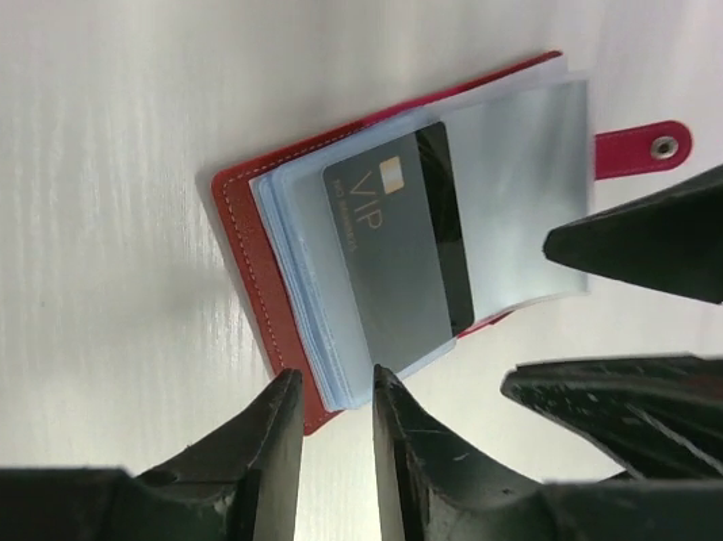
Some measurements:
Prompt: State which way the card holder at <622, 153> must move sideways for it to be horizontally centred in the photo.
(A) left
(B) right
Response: A

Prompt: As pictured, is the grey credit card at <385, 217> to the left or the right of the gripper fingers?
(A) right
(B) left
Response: A

